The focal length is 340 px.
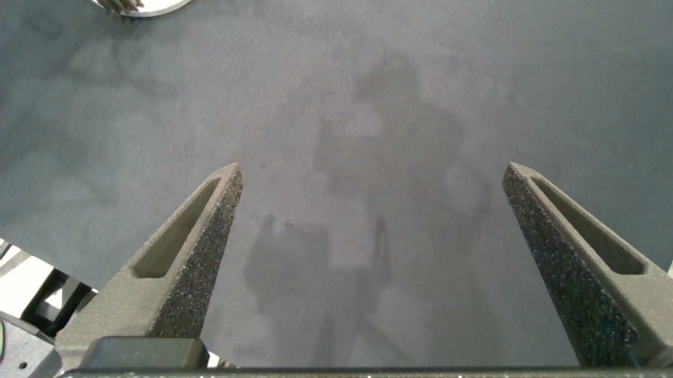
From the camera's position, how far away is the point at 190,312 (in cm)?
8.4

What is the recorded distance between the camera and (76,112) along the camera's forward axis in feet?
0.995

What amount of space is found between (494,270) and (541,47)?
0.237m

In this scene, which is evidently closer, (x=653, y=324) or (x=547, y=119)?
(x=653, y=324)

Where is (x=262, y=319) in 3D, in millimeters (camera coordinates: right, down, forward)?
(-71, 117, 307)

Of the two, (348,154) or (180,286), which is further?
(348,154)

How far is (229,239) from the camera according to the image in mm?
309

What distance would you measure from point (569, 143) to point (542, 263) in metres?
0.314

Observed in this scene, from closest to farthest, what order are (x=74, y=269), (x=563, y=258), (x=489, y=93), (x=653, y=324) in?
(x=653, y=324)
(x=563, y=258)
(x=74, y=269)
(x=489, y=93)

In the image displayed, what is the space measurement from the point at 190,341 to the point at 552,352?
381mm

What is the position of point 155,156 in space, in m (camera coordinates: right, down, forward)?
(-0.168, -0.030, 0.307)

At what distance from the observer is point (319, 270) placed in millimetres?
315

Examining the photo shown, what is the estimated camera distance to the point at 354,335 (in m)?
0.315

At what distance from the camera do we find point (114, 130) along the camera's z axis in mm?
305

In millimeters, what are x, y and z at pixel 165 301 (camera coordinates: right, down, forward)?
(-38, 24, 73)

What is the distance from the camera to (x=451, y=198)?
334 millimetres

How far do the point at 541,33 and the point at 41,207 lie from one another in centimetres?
50.8

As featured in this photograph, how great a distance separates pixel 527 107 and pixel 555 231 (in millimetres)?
302

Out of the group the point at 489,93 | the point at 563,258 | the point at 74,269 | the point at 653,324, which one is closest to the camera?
the point at 653,324

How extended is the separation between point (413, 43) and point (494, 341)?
0.998 ft

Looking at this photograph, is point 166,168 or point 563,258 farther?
point 166,168

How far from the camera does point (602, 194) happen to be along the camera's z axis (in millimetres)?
351

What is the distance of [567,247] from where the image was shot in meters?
0.089
